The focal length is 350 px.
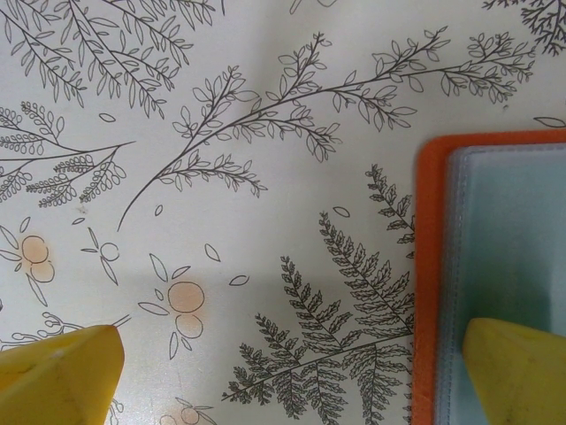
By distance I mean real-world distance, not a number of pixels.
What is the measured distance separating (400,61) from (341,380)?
9.7 centimetres

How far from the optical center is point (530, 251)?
0.091 metres

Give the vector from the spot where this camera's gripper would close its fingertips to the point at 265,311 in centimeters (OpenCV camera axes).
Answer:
(-0.8, -0.3, 1.6)

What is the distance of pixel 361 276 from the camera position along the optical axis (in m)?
0.104

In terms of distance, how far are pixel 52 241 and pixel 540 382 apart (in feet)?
0.470

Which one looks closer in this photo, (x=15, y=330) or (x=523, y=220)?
(x=523, y=220)

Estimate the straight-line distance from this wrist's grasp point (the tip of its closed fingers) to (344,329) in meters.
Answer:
0.021

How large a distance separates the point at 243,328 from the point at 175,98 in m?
0.076

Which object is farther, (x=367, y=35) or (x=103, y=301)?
(x=103, y=301)

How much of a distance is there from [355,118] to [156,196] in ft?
0.217

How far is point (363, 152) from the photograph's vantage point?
9.9 cm

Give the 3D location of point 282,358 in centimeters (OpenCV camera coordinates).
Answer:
(-0.1, 4.7, 11.1)

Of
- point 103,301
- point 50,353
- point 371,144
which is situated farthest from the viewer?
point 103,301

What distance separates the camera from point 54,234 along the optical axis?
0.119 m

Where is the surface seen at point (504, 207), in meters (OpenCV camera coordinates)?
(0.058, -0.001, 0.090)

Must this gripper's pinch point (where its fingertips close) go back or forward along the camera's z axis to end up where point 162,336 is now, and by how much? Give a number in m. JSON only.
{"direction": "forward", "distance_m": 0.023}

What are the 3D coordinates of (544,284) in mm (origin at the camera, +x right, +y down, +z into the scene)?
(70, 19, 93)

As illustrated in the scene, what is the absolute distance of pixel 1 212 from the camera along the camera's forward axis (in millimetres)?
121

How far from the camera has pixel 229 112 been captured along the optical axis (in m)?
0.104

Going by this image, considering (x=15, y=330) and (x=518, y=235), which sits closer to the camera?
(x=518, y=235)

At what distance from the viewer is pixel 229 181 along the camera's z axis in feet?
0.349

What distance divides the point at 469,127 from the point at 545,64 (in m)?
0.024

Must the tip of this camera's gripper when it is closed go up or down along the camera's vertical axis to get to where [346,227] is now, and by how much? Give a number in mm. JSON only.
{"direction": "up", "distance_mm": 30}

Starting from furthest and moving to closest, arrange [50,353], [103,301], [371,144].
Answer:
[103,301] > [371,144] > [50,353]

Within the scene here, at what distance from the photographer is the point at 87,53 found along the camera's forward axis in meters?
0.108

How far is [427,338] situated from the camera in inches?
4.05

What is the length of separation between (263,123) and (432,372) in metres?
0.091
